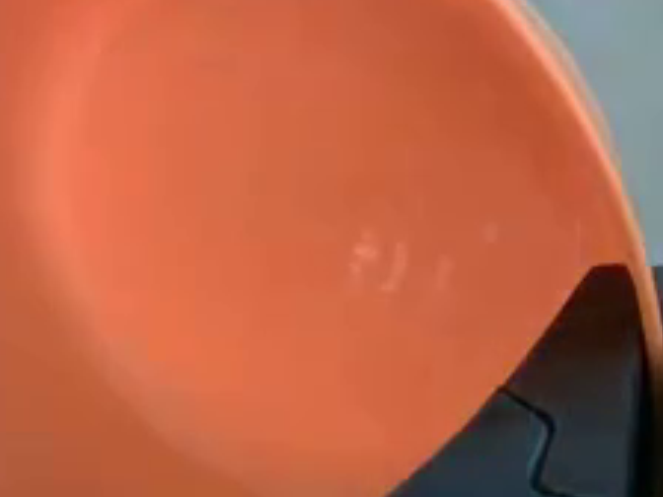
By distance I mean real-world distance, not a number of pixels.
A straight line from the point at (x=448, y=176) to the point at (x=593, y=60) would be 150.6cm long.
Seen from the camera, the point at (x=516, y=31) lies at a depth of 8.9cm.
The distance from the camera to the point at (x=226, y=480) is 16.0cm.
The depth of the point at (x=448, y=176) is 14.4cm.
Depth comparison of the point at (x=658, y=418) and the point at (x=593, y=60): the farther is the point at (x=593, y=60).
